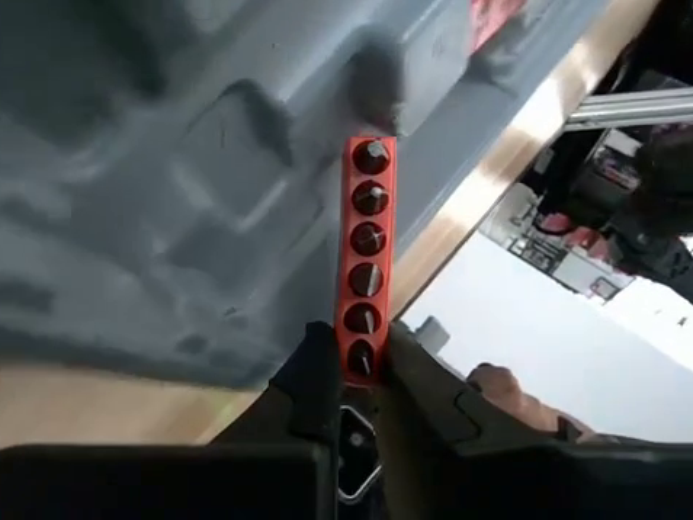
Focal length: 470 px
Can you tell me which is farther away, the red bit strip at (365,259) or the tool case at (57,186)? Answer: The red bit strip, it's more distant.
